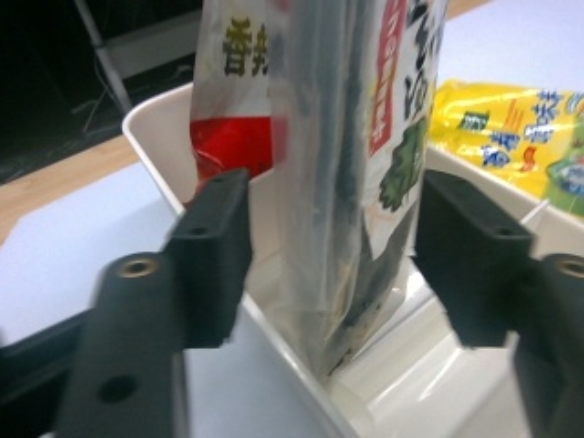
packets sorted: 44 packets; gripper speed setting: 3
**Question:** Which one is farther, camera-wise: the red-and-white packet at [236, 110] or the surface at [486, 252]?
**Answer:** It would be the red-and-white packet at [236, 110].

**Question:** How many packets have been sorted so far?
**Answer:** 44 packets have been sorted so far.

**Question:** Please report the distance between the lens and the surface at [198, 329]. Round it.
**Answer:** That's 0.08 m.

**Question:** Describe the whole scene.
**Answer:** A black two-fingered gripper is around a clear and white plastic packet with dark writing, over a white container with dividers. A red-and-white packet stands behind it, and a yellow packet with blue Chinese characters is on the right. The container is on a pale surface with a wooden edge, and the area at the upper left is dark.

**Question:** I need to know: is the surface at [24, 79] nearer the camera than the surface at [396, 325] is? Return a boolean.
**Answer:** false

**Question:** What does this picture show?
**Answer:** It shows a black gripper at a plastic packet over a white divided container, with other colorful packets nearby.

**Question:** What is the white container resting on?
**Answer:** A pale tabletop

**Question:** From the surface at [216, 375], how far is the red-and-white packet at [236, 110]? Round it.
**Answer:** The distance is about 0.13 m.

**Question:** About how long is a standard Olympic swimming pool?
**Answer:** A standard Olympic swimming pool is 50 metres long.

